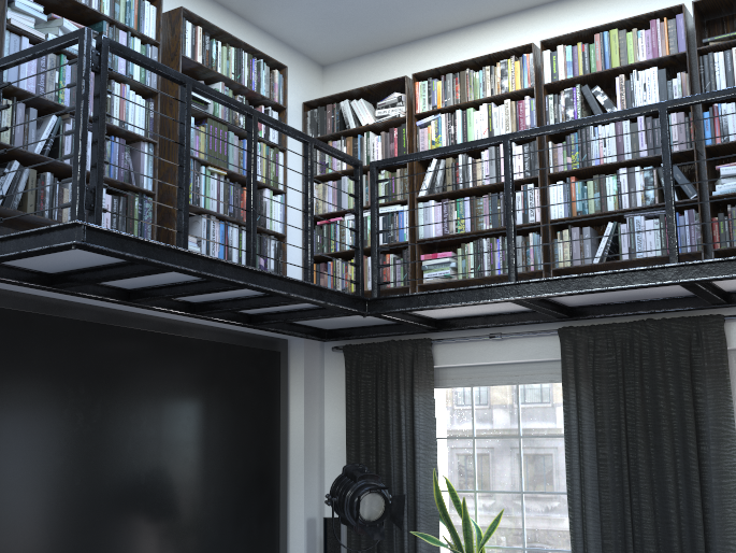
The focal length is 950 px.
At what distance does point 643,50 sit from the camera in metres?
5.67

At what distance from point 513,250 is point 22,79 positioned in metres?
2.63

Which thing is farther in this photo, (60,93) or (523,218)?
(523,218)

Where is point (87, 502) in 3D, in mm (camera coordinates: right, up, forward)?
(-1480, -1195, 4935)

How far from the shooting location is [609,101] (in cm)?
573

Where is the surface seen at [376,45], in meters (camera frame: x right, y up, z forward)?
(0.06, 1.66, 6.89)

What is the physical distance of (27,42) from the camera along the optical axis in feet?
14.5

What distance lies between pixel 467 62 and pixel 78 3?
2.62 m

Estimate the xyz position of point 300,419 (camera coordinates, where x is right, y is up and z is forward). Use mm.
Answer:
(-467, -980, 6527)

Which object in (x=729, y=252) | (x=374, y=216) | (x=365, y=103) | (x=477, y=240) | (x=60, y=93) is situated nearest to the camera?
(x=60, y=93)

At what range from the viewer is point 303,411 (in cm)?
652

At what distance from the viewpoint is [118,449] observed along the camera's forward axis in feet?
17.0

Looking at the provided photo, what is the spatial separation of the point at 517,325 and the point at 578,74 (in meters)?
1.58

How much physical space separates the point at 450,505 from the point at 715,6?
11.2 ft

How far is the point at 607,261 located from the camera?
18.2 ft

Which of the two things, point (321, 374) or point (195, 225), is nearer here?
point (195, 225)

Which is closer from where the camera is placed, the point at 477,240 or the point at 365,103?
the point at 477,240

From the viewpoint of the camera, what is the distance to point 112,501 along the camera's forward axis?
5.08 m

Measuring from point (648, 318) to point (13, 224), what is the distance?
11.5ft

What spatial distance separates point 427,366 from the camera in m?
6.26

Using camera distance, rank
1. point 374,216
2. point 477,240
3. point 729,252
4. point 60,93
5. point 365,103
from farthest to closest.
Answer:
point 365,103
point 477,240
point 374,216
point 729,252
point 60,93

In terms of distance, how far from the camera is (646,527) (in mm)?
5365

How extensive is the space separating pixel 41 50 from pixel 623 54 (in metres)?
3.40
